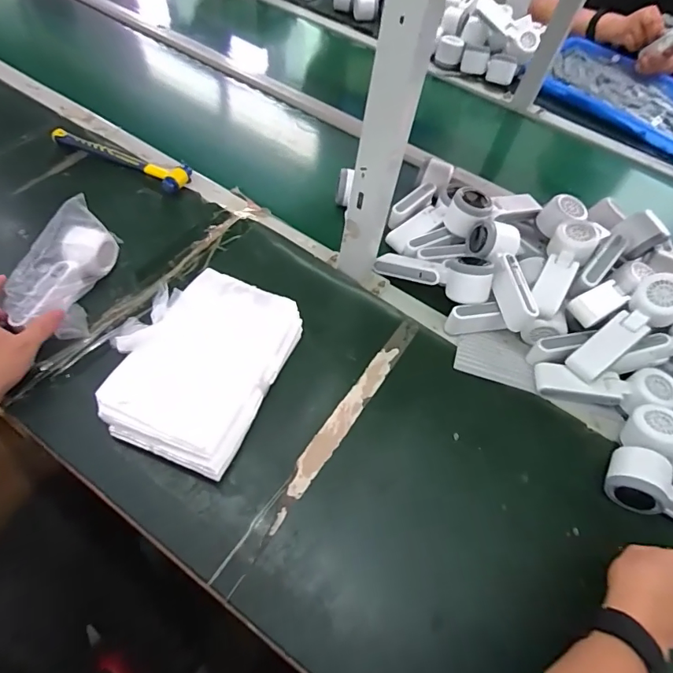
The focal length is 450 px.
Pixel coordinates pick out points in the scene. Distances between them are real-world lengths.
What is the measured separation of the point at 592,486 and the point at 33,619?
2.601 ft

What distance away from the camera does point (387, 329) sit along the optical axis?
2.008 ft

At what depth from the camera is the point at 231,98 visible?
7.763ft

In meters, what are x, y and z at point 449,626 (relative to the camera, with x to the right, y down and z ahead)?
(0.109, 0.282, 0.434)

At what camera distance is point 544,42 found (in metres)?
0.946

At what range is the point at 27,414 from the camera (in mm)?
502

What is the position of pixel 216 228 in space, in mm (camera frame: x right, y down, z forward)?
(-184, -165, 680)

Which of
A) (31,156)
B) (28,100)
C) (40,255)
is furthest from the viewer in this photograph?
(28,100)

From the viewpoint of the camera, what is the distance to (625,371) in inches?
22.91

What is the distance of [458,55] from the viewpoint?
1055mm

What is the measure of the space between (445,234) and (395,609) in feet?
1.659

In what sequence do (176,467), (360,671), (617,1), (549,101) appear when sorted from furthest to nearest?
(617,1) → (549,101) → (176,467) → (360,671)

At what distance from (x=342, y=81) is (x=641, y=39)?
1.184 metres

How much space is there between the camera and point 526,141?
1.554 metres

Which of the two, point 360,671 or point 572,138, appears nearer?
point 360,671

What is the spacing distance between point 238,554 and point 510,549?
0.289 meters

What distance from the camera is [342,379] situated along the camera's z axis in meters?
0.562

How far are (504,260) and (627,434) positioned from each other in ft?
0.852

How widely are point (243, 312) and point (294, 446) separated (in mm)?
173

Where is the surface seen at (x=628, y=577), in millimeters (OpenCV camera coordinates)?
(272, 225, 418)

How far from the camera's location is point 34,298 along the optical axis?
1.711 feet

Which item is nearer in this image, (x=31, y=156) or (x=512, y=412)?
(x=512, y=412)

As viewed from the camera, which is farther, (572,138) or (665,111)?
(572,138)
